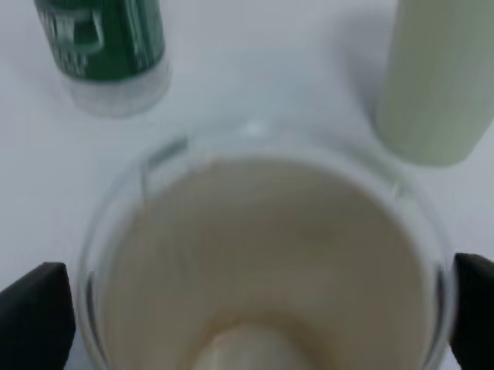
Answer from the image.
### Tell me how to nudge the arm so it's aiming right at the pale yellow-green tumbler near (439, 77).
a) left 8.2 cm; up 3.8 cm b) right 8.2 cm; up 3.8 cm c) right 8.2 cm; down 3.8 cm d) left 8.2 cm; down 3.8 cm
b

### Would the gripper still be short of the pale yellow-green tumbler near (439, 77) after advancing 20 cm in the direction it points?
a) No b) Yes
a

